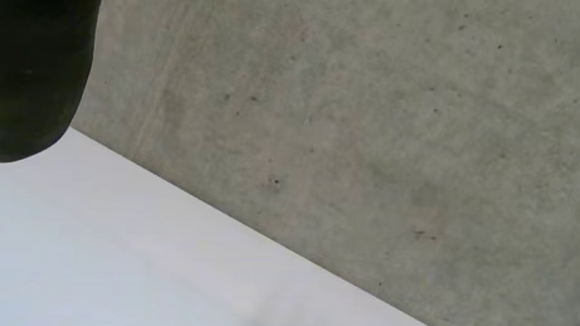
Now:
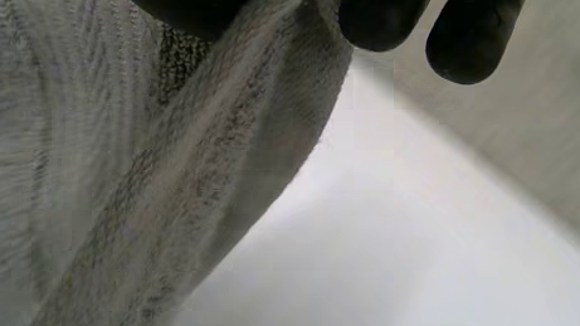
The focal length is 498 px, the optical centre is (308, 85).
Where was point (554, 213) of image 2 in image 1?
[383, 293]
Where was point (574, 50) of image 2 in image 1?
[370, 156]
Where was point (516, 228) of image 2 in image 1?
[356, 317]
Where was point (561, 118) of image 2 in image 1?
[372, 212]
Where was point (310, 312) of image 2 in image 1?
out of view
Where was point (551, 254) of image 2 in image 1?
out of view
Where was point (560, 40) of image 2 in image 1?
[358, 149]
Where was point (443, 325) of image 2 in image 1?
out of view
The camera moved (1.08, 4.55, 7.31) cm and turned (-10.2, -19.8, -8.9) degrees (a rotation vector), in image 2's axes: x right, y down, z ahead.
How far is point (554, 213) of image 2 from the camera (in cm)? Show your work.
Match in image 1: (383, 293)
Lens distortion: small
With the camera's turn undone = (383, 293) rotated by (10.2, 19.8, 8.9) degrees = (536, 234)
Disparity in y = 234 - 213 = 21 px
Pixels from centre = 234 - 85 = 149 px
Depth = (focal length * move down - pixels from centre * move ahead) / disparity = (498 * 4.55 - 149 * 7.31) / 21 = (2265.9 - 1089.19) / 21 = 1176.71 / 21 = 56.0 cm
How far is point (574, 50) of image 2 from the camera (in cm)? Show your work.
Match in image 1: (370, 156)
Lens distortion: small
With the camera's turn undone = (370, 156) rotated by (10.2, 19.8, 8.9) degrees = (552, 93)
Disparity in y = 93 - 50 = 43 px
Pixels from centre = 93 - 85 = 8 px
Depth = (focal length * move down - pixels from centre * move ahead) / disparity = (498 * 4.55 - 8 * 7.31) / 43 = (2265.9 - 58.48) / 43 = 2207.42 / 43 = 51.3 cm
